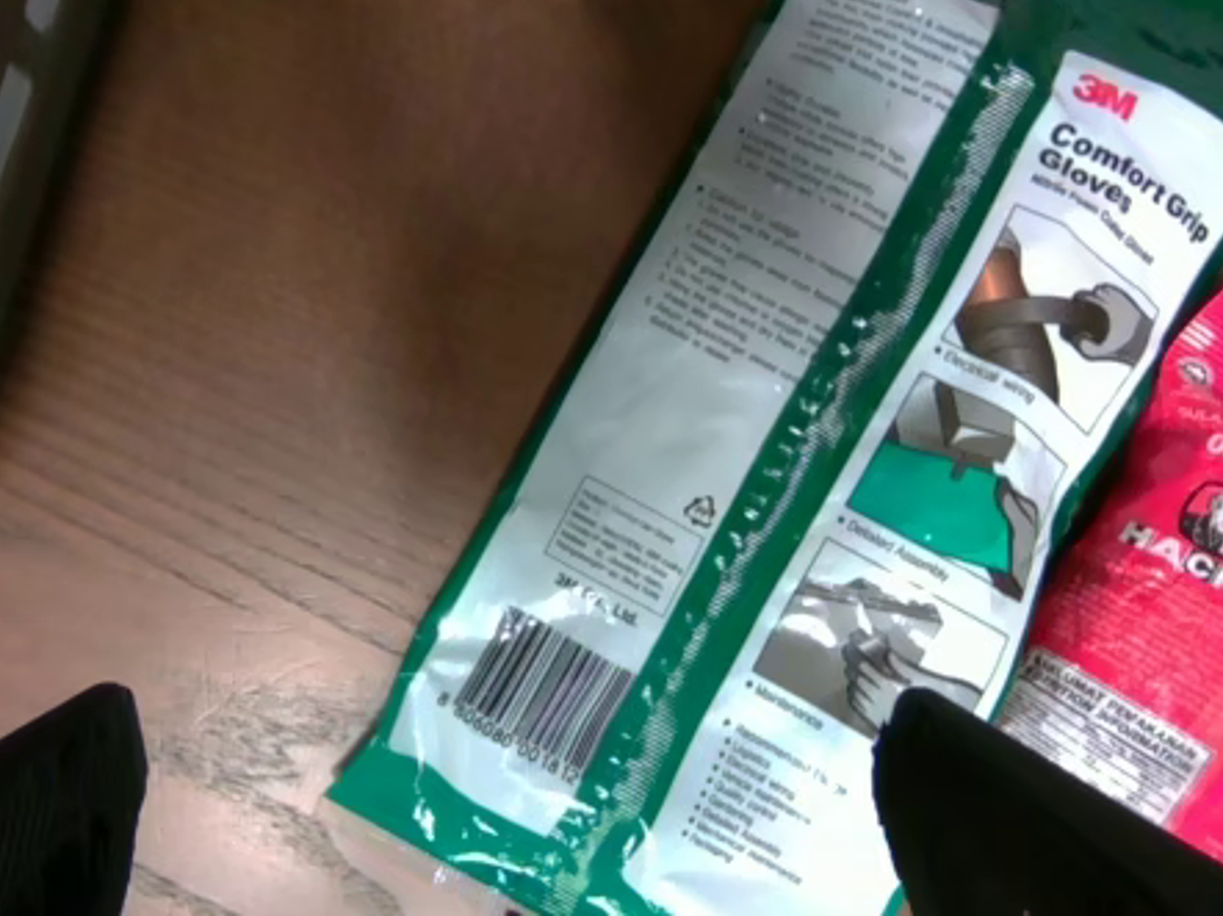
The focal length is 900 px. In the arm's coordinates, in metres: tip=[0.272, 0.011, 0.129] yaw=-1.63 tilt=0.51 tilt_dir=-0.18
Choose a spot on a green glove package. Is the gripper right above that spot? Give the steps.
Green glove package: at (961, 200)
Going straight down, the gripper lands at: (457, 586)
Gap right in the picture ≈ 0.123 m
Gap up in the picture ≈ 0.096 m
Picture right, in the arm's axes = (cos(yaw), sin(yaw)) = (cos(-1.63), sin(-1.63)) = (-0.059, -0.998)
Picture up, in the arm's axes = (-sin(yaw), cos(yaw)) = (0.998, -0.059)
Move = gap right · picture right + gap up · picture up = 0.123 · (-0.059, -0.998) + 0.096 · (0.998, -0.059) = (0.089, -0.128) m
Target = tip + move = (0.272, 0.011) + (0.089, -0.128) = (0.361, -0.117) m
Length of the move = √(0.089² + (-0.128)²) = 0.156 m
Lined up (within 0.02 m)? 0.156 ≥ 0.02, so no
